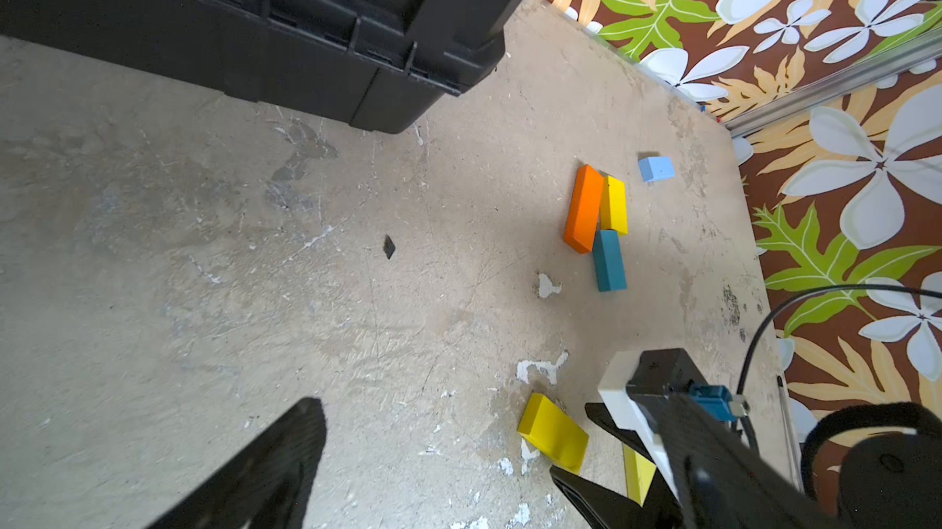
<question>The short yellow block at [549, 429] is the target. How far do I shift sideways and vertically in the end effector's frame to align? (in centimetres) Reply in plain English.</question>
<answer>In the end effector's frame, pointing the fingers straight at the short yellow block at [549, 429] calls for a shift of 3.9 cm to the right and 17.2 cm down.</answer>
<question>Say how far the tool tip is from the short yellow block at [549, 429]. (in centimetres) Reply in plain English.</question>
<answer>From the fingertips, the distance to the short yellow block at [549, 429] comes to 20.9 cm.</answer>
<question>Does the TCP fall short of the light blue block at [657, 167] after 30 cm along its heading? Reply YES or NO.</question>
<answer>YES</answer>
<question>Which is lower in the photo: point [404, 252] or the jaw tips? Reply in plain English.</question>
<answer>In the photo, the jaw tips appear lower than point [404, 252].</answer>
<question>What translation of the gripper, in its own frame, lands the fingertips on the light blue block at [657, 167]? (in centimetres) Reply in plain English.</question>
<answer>In the end effector's frame, the offset from the fingertips to the light blue block at [657, 167] is 21.3 cm to the right, 6.9 cm down and 38.9 cm forward.</answer>
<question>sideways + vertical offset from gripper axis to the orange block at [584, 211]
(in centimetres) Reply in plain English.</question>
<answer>To center the orange block at [584, 211] on the tool axis, the gripper moves 8.7 cm to the right and 6.9 cm down.</answer>
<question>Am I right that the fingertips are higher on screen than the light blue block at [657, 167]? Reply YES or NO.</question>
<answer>NO.</answer>
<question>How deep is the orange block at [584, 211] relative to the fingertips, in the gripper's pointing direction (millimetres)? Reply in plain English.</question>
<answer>The forward offset of the orange block at [584, 211] from the gripper's fingertips along the gripper's axis is 263 mm.</answer>
